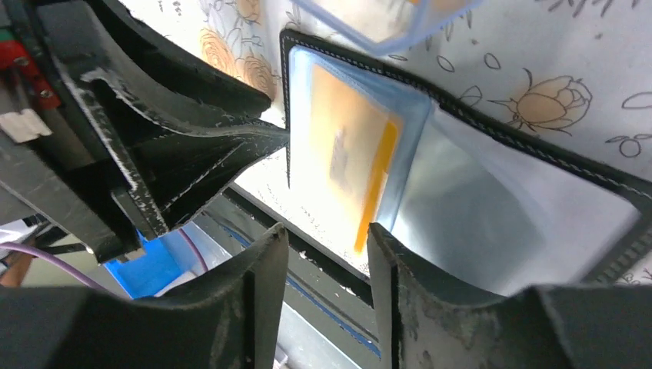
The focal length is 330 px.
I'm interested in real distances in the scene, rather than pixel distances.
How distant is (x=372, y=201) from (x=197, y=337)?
0.14 m

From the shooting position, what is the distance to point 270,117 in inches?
8.02

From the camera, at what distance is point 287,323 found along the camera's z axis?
1.405ft

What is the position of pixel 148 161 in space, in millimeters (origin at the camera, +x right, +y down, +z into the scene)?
(-71, -11, 129)

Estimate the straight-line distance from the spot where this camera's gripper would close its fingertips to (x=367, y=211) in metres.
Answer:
0.05

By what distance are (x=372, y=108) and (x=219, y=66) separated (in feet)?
0.38

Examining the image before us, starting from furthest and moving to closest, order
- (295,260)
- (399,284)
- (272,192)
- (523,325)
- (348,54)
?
(295,260)
(272,192)
(348,54)
(399,284)
(523,325)

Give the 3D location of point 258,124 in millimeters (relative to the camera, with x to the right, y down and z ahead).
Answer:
(-33, -30, 156)

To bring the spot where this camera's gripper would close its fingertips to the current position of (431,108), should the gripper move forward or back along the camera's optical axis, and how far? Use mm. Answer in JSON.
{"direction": "back", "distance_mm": 22}

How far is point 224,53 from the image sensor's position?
0.20 metres

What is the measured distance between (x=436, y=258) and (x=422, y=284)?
3.93 inches

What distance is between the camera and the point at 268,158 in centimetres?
23.3

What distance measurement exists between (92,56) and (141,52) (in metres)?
0.05

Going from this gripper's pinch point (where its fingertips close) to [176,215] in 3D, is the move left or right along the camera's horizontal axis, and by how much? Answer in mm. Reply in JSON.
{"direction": "left", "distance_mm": 70}

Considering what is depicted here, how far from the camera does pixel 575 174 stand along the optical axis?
10.6cm

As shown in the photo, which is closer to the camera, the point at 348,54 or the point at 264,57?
the point at 348,54

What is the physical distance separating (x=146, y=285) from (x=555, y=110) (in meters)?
0.82

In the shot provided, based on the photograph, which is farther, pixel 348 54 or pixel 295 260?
pixel 295 260

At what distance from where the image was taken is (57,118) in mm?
87

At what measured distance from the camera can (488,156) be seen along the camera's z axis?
0.12 metres

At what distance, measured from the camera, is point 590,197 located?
0.11m

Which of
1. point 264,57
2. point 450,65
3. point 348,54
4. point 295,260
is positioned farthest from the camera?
point 295,260

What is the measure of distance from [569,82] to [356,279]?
190 mm

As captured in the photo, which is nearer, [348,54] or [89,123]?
[89,123]

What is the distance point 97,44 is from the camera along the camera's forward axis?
0.270 feet

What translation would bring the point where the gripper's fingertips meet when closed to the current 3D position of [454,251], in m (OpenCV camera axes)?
(0.061, 0.013, 0.012)

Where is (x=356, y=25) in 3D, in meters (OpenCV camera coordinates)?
(0.011, -0.064, 0.130)
